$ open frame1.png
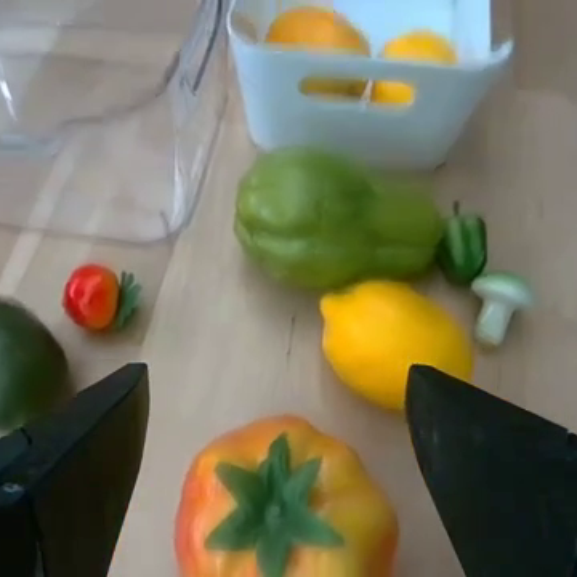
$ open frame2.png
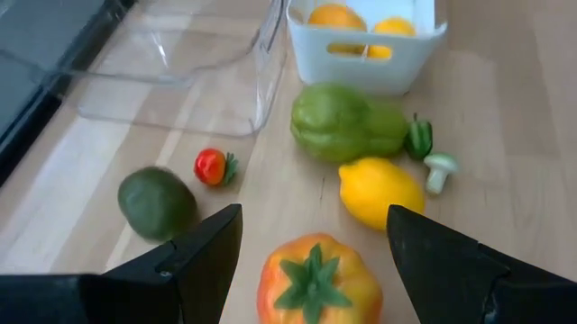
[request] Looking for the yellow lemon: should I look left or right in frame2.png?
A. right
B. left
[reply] A
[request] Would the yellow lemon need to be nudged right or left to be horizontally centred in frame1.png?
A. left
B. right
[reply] A
